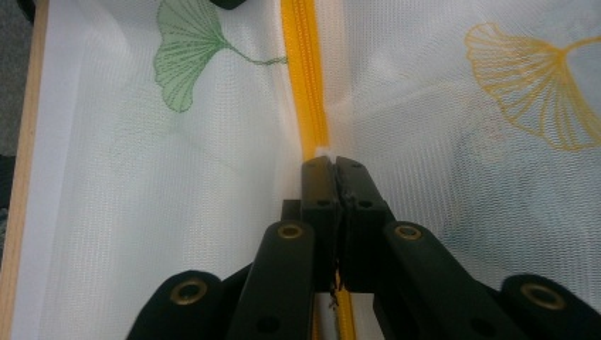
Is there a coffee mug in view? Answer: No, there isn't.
is point x=546, y=223 further away than 7.4 in from cam
(Y/N) Answer: N.
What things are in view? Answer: A black gripper, white mesh fabric with a yellow-orange zipper, and green and yellow leaf designs are in view.
Work out how far point x=556, y=220 is from the camera's viewpoint. Answer: 4.4 in.
What depth does the camera see the orange zipper at x=305, y=70 at? Answer: 4.8 in.
Judge whether point x=503, y=227 lies more than 9 in away from the camera. (Y/N) Answer: N.
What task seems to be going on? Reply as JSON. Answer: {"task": "opening or closing a zipper"}
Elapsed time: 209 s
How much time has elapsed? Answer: The elapsed time is 209 s.
